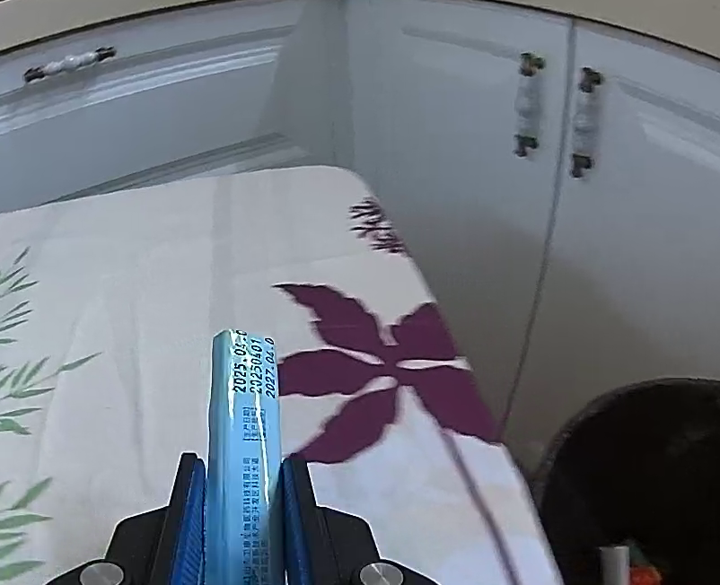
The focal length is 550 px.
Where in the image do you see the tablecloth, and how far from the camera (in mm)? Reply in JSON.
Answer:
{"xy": [81, 293], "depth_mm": 287}

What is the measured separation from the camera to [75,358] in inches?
9.51

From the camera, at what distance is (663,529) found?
0.364 meters

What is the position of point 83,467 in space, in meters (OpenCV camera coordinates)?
(-0.106, 0.068, 0.189)

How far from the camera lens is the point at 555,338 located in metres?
0.685

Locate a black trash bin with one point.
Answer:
[719, 563]

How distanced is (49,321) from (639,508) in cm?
42.3

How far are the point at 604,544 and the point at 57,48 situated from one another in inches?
29.93

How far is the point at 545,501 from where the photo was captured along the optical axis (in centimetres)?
26.4

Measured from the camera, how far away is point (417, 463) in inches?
7.78

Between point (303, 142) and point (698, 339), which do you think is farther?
point (303, 142)

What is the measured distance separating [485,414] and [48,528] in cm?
17.5

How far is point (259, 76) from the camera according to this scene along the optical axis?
0.756m

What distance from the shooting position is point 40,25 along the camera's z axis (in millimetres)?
525

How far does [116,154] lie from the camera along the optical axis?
2.234 ft

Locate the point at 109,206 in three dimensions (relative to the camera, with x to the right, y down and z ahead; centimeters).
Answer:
(-18.5, -6.7, 38.2)

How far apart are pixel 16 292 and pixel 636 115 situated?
55.1 cm

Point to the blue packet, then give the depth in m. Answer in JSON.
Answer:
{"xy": [243, 456], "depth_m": 0.111}

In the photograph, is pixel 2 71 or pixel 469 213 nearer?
pixel 2 71
